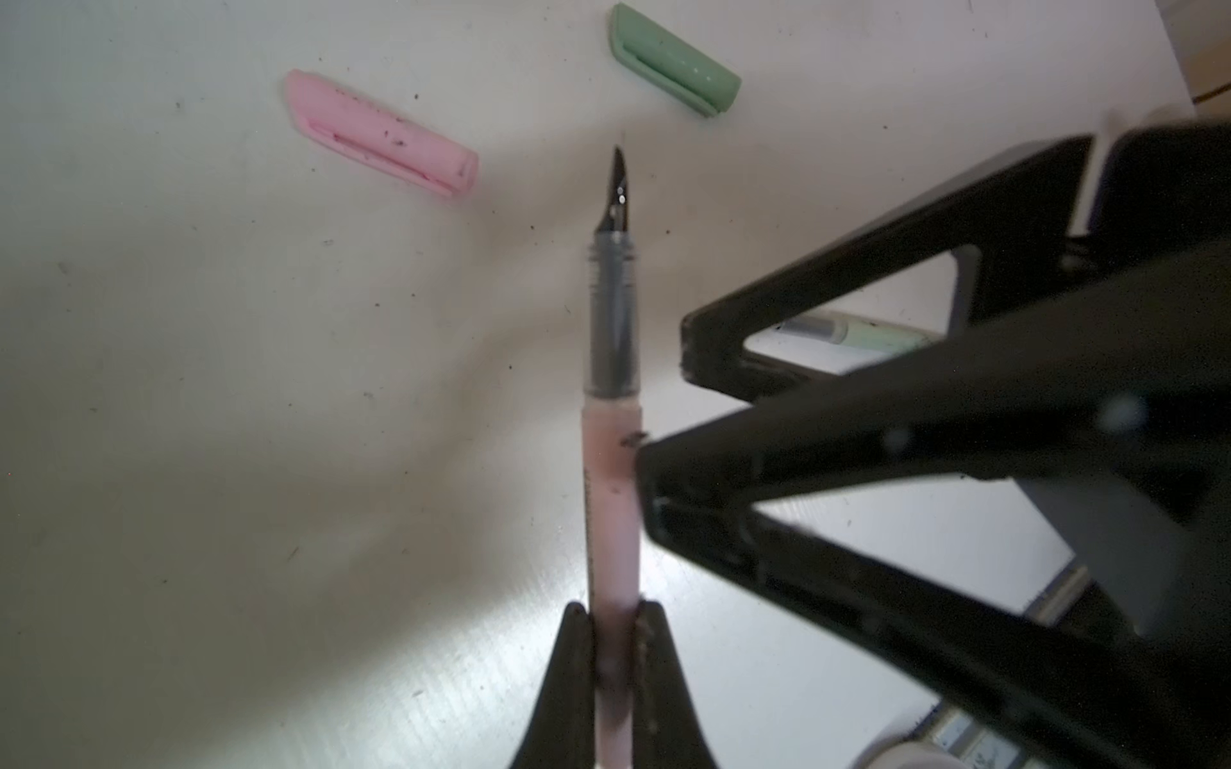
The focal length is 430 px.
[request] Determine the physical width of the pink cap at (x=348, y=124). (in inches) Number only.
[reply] 0.7
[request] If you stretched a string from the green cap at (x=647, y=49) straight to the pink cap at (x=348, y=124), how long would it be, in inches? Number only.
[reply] 4.5
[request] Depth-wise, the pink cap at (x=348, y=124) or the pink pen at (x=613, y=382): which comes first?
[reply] pink pen
